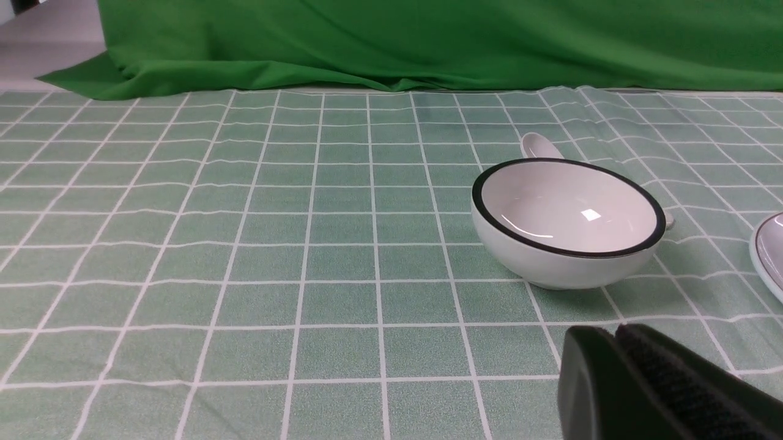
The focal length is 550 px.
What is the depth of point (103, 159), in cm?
46.4
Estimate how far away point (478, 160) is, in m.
0.490
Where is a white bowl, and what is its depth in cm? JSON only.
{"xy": [569, 223], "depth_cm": 36.4}
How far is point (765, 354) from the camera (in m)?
0.310
